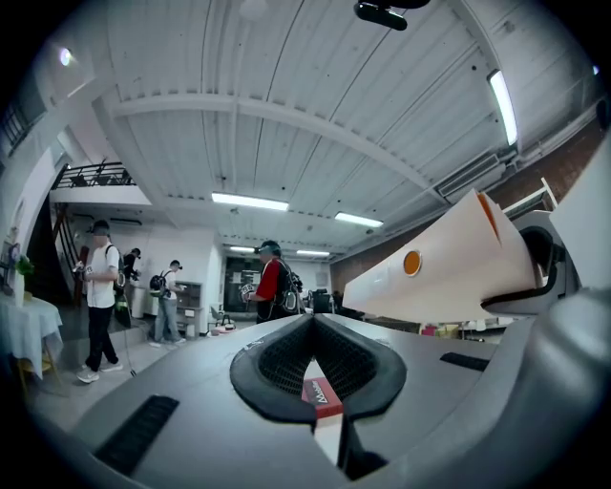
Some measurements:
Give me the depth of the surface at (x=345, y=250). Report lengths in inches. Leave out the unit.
206.7
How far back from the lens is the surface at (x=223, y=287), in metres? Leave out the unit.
4.394
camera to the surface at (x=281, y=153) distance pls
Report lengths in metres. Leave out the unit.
1.763
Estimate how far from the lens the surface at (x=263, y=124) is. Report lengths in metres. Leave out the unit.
1.350
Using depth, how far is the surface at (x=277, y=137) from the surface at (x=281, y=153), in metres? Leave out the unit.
0.251
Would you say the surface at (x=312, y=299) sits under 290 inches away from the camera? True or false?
true
